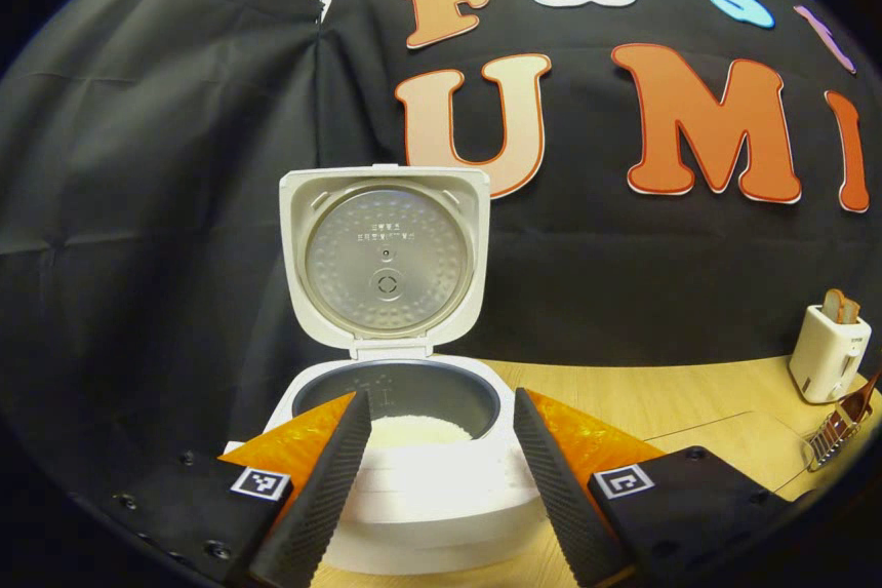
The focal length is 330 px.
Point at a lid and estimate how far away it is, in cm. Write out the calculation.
Pixel: (386, 222)
Opposite edges: (284, 261), (485, 261)
Span in the image = 485 − 284 = 201 px
Physical span ≈ 24.1 cm
Distance = focal length × physical span / span in the image = 330 × 24.1 / 201 = 39.6 cm
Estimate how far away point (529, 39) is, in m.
0.485
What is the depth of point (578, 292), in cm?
56.2
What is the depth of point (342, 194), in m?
0.349
